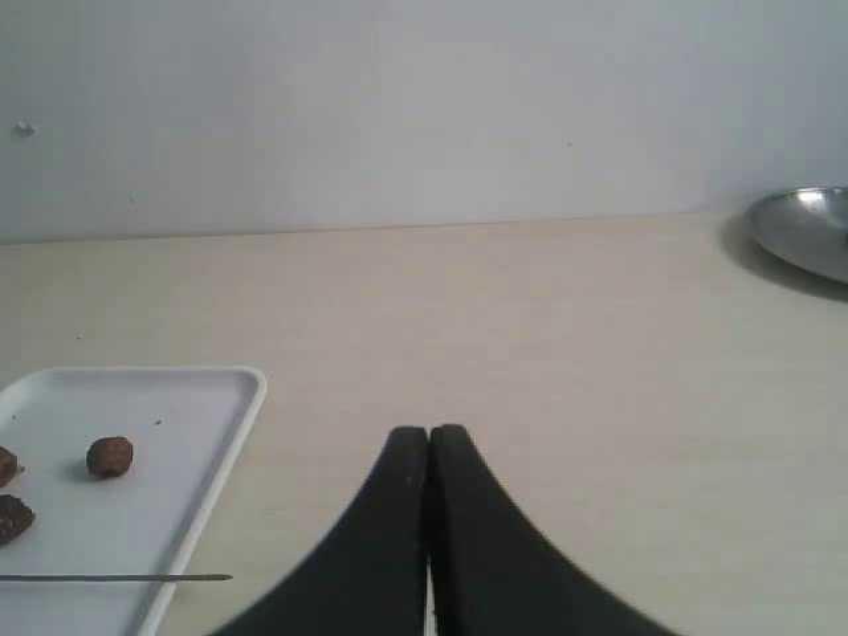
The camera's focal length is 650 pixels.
How far is the fingertip position from the white tray near <137, 522>? Answer in centimeters. Tell me briefly.
Close to 30.8 cm.
